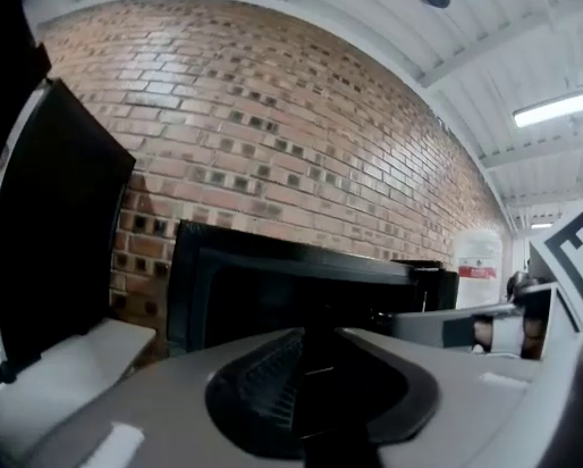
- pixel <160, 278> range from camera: 421 millimeters
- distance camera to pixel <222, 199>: 497 millimeters
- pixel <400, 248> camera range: 686 millimeters
